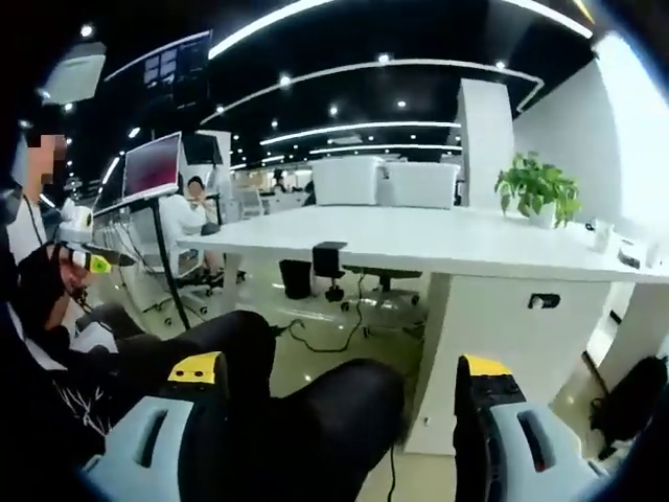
point x=474, y=92 distance from viewpoint: 7.0 feet
point x=414, y=166 camera distance: 3.4 feet
estimated depth of point x=396, y=300: 5.2 feet
point x=352, y=189 depth estimate: 4.0 feet
point x=423, y=301/point x=408, y=323 farther from lens: point x=423, y=301
depth reading for point x=331, y=318: 4.7 feet
point x=352, y=189 to point x=423, y=301 dist: 3.2 feet
